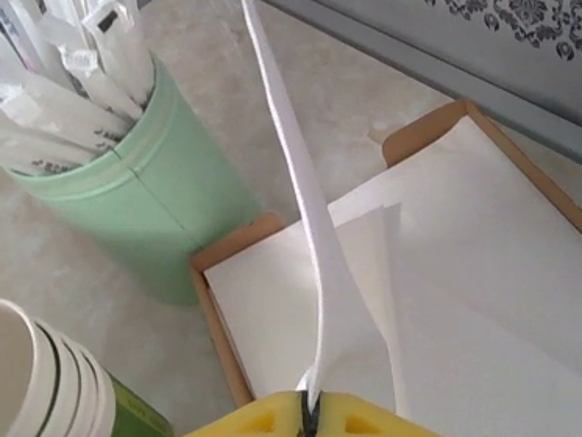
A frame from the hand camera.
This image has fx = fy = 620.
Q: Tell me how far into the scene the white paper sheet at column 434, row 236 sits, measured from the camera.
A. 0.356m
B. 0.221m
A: A
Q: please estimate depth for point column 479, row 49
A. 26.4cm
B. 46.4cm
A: B
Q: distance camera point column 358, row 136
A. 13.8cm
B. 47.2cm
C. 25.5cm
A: B
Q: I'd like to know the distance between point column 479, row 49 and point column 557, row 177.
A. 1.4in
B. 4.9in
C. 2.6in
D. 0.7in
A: B
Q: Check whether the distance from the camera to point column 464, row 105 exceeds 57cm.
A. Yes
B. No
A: B
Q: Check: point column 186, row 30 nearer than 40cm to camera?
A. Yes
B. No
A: B
